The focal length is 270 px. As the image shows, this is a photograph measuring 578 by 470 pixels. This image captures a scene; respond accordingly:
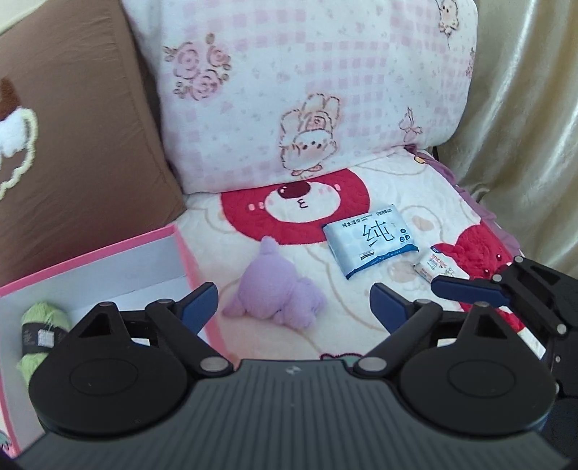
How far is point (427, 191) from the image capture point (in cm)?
43.1

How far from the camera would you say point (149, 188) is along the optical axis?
0.988ft

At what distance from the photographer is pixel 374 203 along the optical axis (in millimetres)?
409

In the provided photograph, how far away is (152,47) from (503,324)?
37.5 centimetres

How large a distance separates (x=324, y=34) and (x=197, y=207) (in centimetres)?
29.8

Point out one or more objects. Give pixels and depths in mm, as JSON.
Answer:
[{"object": "pink box", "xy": [108, 253], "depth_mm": 223}, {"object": "bedspread", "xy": [352, 319], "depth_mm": 306}, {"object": "wipes pack", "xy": [370, 248], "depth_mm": 341}, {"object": "small carton", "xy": [435, 268], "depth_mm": 330}]

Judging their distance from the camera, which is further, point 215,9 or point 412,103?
point 412,103

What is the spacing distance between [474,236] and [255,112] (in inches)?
15.37

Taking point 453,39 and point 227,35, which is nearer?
point 227,35

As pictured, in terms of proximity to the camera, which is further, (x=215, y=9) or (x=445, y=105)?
(x=445, y=105)

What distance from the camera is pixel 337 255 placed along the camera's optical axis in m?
0.350

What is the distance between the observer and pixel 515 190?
53.1 cm

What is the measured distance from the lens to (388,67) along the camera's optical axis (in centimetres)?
34.8

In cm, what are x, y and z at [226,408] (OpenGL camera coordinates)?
(-1.3, -3.7, -4.4)

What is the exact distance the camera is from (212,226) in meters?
0.365

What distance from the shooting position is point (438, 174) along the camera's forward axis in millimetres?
455

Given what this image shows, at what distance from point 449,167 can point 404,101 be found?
1.426 feet

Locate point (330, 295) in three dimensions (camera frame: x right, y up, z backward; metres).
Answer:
(0.048, -0.090, -0.322)
